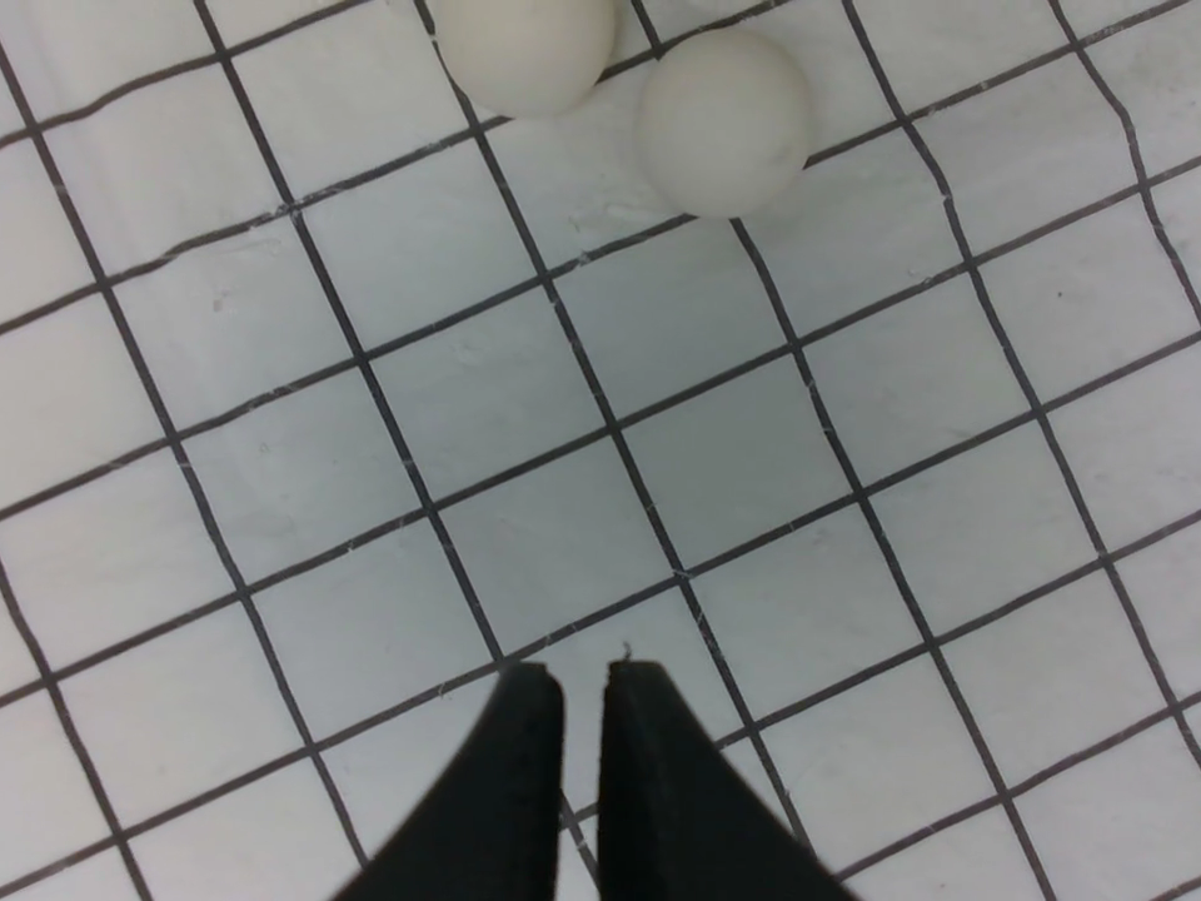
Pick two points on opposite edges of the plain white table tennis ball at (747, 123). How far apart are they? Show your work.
Actual span ~ 3.8 cm
Edges: (637, 123), (812, 123)
Apparent span = 812 - 637 = 175 px
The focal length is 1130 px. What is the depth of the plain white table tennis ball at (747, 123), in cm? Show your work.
Distance from the camera = focal length * actual span / apparent span = 1130 * 3.8 / 175 = 24.5 cm
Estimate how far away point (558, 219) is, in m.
0.268
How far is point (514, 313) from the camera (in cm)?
26.6
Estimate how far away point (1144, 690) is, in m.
0.270
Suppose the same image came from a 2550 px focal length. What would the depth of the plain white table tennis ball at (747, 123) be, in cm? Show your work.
Distance from the camera = focal length * actual span / apparent span = 2550 * 3.8 / 175 = 55.4 cm
